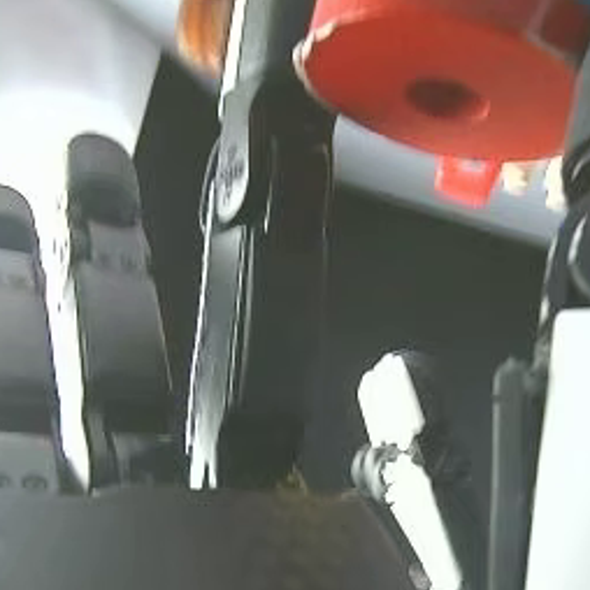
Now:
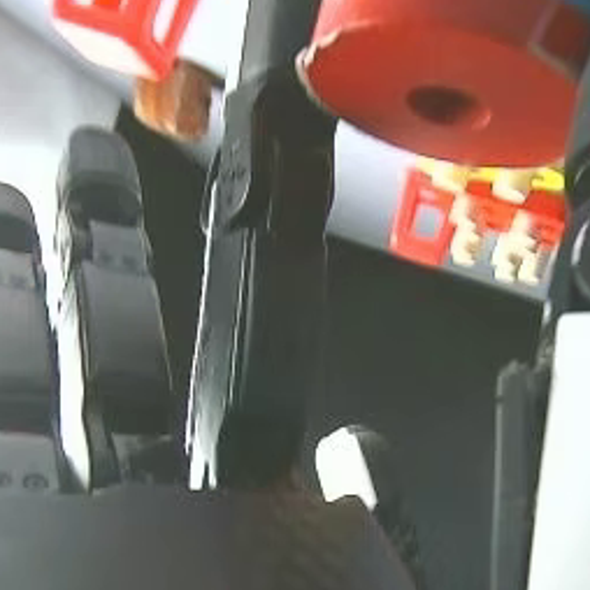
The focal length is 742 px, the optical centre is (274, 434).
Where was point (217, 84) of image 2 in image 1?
hidden
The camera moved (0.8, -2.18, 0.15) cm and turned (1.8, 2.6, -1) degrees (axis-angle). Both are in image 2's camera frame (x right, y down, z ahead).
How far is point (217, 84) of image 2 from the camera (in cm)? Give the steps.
In image 1: hidden, so can't triangulate
Estimated depth ≈ 33.1 cm
